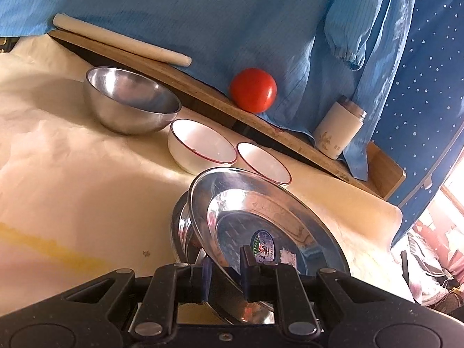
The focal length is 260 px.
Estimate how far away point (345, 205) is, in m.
0.429
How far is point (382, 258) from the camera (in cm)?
39.9
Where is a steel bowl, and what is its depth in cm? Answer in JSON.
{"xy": [124, 106], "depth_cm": 24.0}
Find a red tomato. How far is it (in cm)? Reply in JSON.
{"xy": [253, 89], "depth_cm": 36.0}
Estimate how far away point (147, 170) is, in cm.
25.6
